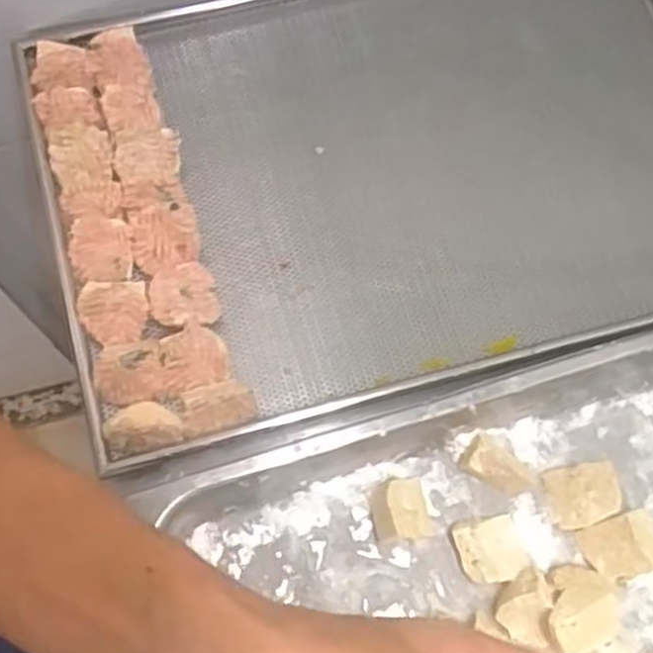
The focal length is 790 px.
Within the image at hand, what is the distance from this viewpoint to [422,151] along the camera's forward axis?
73.0 cm

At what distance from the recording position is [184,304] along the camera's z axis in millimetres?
641

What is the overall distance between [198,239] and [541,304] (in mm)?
300

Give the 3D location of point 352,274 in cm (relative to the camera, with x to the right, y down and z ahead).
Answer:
(2.3, -4.5, 68.7)

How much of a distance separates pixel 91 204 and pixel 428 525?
1.252ft

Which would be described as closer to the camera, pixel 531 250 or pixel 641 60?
pixel 531 250

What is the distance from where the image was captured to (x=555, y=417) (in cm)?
64.3

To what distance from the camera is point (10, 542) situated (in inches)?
11.70

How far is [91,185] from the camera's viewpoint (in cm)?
66.8

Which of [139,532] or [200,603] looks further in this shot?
[139,532]

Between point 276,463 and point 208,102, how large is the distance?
37.2cm

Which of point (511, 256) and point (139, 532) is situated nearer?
point (139, 532)

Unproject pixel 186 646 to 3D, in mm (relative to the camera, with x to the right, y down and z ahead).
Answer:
(-44, 101, 244)

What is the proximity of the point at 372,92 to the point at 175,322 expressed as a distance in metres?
0.304

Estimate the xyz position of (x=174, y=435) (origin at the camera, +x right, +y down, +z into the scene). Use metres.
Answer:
(-0.116, 0.083, 0.594)

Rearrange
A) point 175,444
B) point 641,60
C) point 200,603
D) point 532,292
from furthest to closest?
1. point 641,60
2. point 532,292
3. point 175,444
4. point 200,603

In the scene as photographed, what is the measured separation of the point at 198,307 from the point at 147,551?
0.384 m

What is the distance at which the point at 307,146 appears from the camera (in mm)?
734

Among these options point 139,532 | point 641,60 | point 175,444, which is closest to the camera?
point 139,532

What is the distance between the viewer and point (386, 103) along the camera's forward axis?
0.753 metres

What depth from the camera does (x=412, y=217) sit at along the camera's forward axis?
70.7 centimetres

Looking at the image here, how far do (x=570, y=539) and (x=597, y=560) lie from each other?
24mm

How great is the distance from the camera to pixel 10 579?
28.8 centimetres
